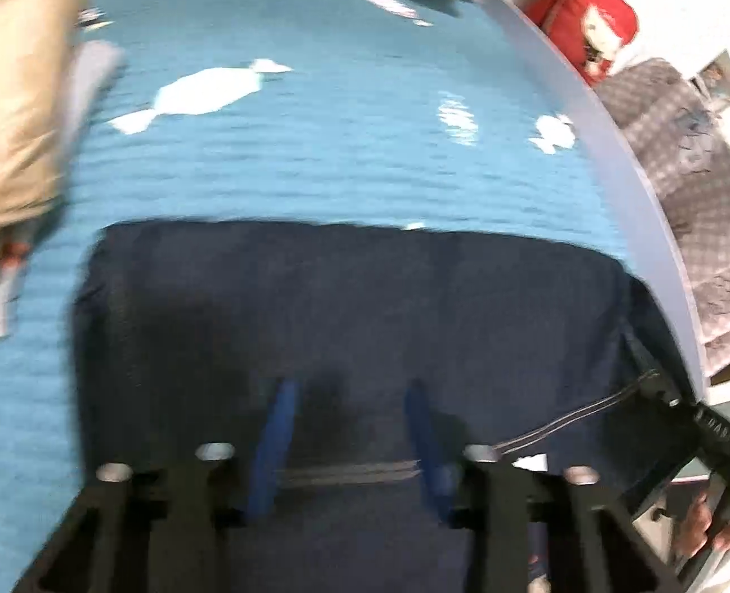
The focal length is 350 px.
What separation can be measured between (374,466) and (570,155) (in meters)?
0.51

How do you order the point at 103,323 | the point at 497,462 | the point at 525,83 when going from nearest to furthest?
the point at 497,462
the point at 103,323
the point at 525,83

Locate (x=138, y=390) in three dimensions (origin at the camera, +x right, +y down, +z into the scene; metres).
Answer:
(-0.131, 0.055, 0.165)

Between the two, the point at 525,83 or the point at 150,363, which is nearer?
the point at 150,363

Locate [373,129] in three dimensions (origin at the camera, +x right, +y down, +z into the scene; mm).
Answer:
(9, -162, 309)

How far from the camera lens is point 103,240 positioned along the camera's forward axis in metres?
0.18

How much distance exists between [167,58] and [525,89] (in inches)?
21.38

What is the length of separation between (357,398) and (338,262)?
9.1 cm

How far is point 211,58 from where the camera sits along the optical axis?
27.7cm

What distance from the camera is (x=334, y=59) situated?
0.34m

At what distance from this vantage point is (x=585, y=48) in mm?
670

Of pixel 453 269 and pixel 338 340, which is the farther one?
pixel 453 269

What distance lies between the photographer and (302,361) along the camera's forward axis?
0.21m

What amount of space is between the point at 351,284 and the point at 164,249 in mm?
127

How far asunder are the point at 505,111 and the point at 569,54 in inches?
26.17

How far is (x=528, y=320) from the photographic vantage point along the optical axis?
0.27 meters

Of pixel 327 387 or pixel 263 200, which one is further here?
pixel 263 200

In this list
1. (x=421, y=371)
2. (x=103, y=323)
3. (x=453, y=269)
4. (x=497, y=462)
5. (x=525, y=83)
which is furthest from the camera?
(x=525, y=83)

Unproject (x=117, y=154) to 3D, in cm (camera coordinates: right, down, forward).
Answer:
(-19.7, -11.6, 20.9)

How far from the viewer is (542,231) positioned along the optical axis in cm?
34.6

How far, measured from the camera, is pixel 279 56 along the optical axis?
309mm

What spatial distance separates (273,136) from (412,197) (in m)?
0.13

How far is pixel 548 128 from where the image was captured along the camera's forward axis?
0.44m
